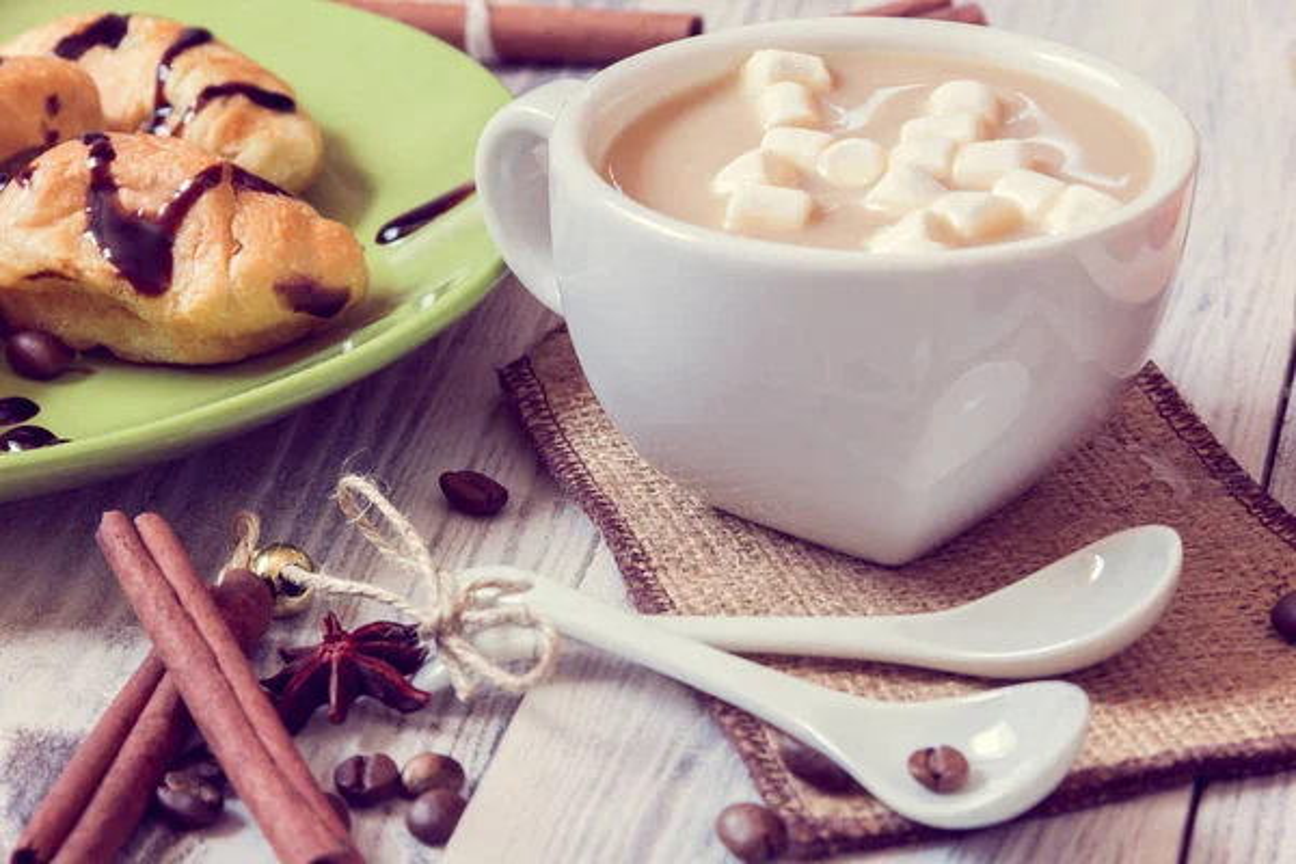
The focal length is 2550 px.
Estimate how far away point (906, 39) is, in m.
0.468
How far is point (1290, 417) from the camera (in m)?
0.491
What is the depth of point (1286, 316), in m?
0.533
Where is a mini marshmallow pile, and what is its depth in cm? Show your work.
Pixel: (897, 180)
Endpoints: (724, 167), (1117, 206)
Span in the image = sqrt((1117 - 724)^2 + (206 - 167)^2) = 395 px
Real span ≈ 6.6 cm
Depth = focal length * real span / span in the image = 2550 * 6.6 / 395 = 42.6 cm
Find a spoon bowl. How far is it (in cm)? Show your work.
Pixel: (979, 731)
Endpoints: (793, 733), (1083, 741)
Span in the image = sqrt((1083 - 793)^2 + (741 - 733)^2) = 290 px
Real span ≈ 4.4 cm
Depth = focal length * real span / span in the image = 2550 * 4.4 / 290 = 38.7 cm
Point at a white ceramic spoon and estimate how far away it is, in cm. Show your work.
Pixel: (977, 629)
Endpoints: (420, 675), (1171, 597)
Span in the image = sqrt((1171 - 420)^2 + (675 - 597)^2) = 755 px
Real span ≈ 12.2 cm
Depth = focal length * real span / span in the image = 2550 * 12.2 / 755 = 41.2 cm
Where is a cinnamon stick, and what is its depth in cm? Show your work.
Pixel: (236, 666)
Endpoints: (145, 515), (348, 839)
Span in the image = sqrt((348 - 145)^2 + (839 - 515)^2) = 382 px
Real span ≈ 6.1 cm
Depth = focal length * real span / span in the image = 2550 * 6.1 / 382 = 40.7 cm
